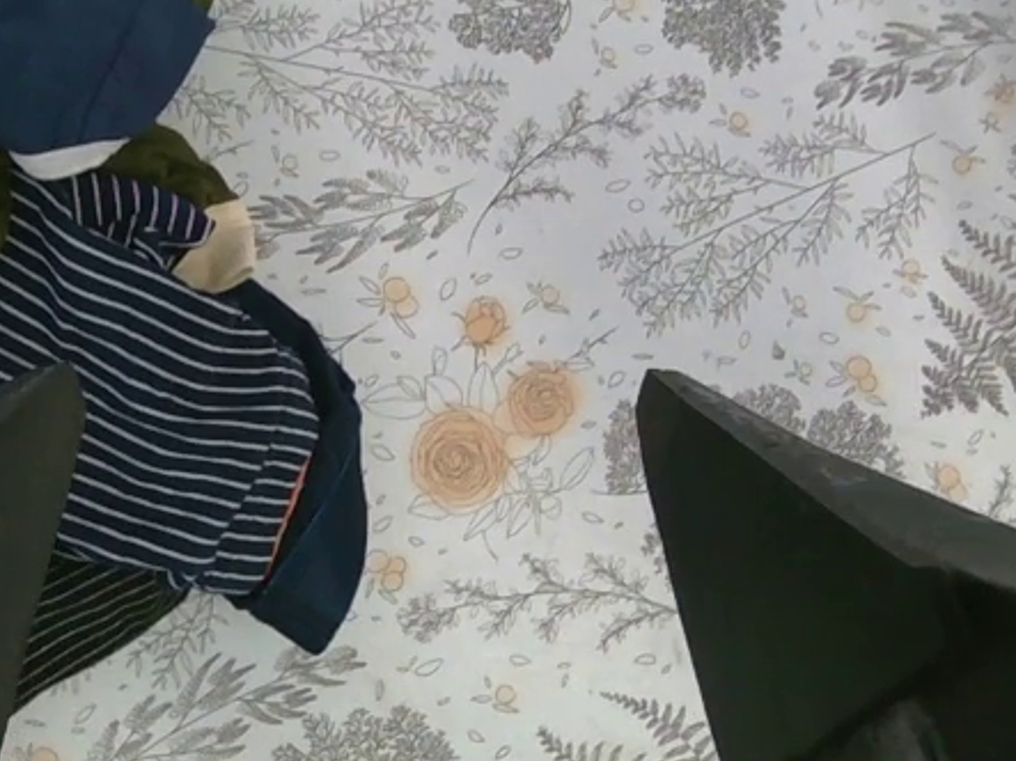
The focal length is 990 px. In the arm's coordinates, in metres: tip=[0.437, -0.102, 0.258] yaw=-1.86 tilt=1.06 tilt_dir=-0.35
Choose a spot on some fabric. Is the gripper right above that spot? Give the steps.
Fabric: at (202, 422)
Spot straight below the gripper: (290, 425)
Error right in the image ≈ -0.028 m
Error up in the image ≈ 0.000 m
Image right, in the arm's axes = (cos(yaw), sin(yaw)) = (cos(-1.86), sin(-1.86)) = (-0.285, -0.958)
Image up, in the arm's axes = (-sin(yaw), cos(yaw)) = (0.958, -0.285)
Move = error right · image right + error up · image up = -0.028 · (-0.285, -0.958) + 0.000 · (0.958, -0.285) = (0.008, 0.027) m
Target = tip + move = (0.437, -0.102) + (0.008, 0.027) = (0.445, -0.075) m
Length of the move = √(0.008² + 0.027²) = 0.028 m
Lined up (within 0.02 m)? 0.028 ≥ 0.02, so no
